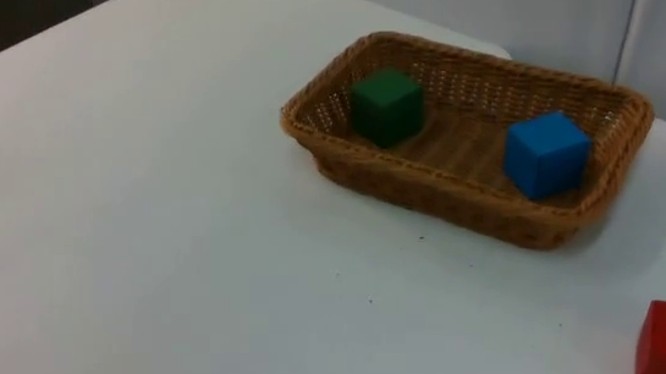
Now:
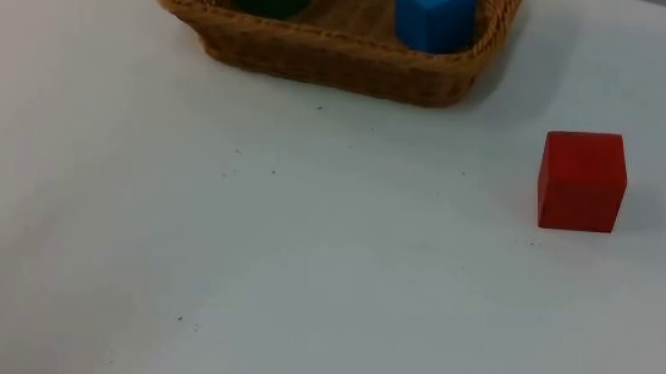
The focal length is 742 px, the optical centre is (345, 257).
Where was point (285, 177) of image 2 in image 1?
[382, 307]
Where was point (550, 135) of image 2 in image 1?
[654, 303]
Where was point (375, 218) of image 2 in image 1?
[468, 361]
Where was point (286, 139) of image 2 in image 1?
[387, 267]
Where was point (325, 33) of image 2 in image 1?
[436, 173]
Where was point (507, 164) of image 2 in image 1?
[606, 319]
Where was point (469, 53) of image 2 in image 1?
[577, 209]
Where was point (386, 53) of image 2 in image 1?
[494, 199]
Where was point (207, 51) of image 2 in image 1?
[319, 171]
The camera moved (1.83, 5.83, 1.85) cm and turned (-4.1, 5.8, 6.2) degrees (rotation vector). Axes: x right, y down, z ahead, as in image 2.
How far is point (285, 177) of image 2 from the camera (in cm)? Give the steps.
Match in image 1: (382, 307)
Lens distortion: small
With the camera's turn undone = (382, 307) rotated by (4.1, -5.8, -6.2) degrees = (309, 254)
Parallax in y = 254 - 177 = 77 px
Pixels from centre = 254 - 257 = -3 px
Depth = (focal length * move down - pixels from centre * move ahead) / parallax = (742 * 5.83 - (-3) * 1.85) / 77 = (4325.86 - (-5.55)) / 77 = 4331.41 / 77 = 56.3 cm
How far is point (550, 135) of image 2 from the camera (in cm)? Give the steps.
Match in image 1: (654, 303)
Lens distortion: small
With the camera's turn undone = (654, 303) rotated by (4.1, -5.8, -6.2) degrees = (569, 221)
Parallax in y = 221 - 135 = 86 px
Pixels from centre = 221 - 257 = -36 px
Depth = (focal length * move down - pixels from centre * move ahead) / parallax = (742 * 5.83 - (-36) * 1.85) / 86 = (4325.86 - (-66.6)) / 86 = 4392.46 / 86 = 51.1 cm
